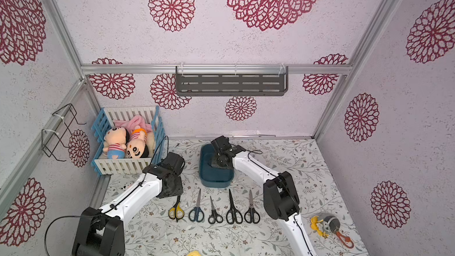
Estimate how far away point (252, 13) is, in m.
0.814
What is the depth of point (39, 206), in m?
0.745
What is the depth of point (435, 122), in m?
0.634
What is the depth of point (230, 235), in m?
0.889
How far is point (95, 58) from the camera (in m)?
0.935
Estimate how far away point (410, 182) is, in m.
0.717
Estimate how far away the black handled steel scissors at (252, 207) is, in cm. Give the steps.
Real size: about 13.9 cm
Edges: (252, 192), (252, 222)
Size in the image = 222 - 192 = 30 px
Focal length: about 220 px
Depth = focal length * real size / size in the image = 220 * 13.9 / 30 = 101.9 cm
